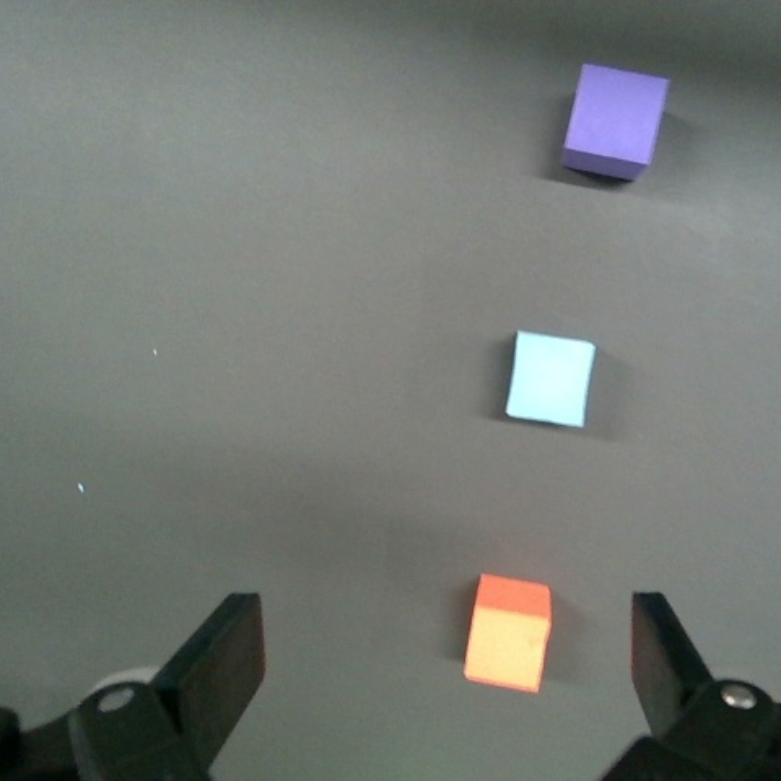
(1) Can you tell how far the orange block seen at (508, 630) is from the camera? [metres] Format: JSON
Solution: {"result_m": 0.505}
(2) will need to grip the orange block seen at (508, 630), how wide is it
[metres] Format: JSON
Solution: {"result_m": 0.065}
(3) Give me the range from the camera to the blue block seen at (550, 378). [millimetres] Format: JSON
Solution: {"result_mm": 481}
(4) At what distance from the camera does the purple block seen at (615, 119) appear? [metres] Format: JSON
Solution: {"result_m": 0.449}
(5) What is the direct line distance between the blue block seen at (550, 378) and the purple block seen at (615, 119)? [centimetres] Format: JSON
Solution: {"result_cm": 19.2}
